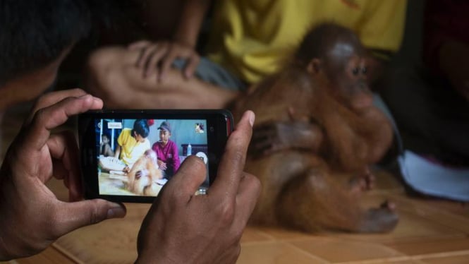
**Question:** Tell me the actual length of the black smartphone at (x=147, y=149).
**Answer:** I'd put the black smartphone at (x=147, y=149) at 13.8cm.

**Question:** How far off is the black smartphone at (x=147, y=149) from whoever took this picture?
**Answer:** Maybe 90.8cm.

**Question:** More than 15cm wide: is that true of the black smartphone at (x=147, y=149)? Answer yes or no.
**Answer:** No.

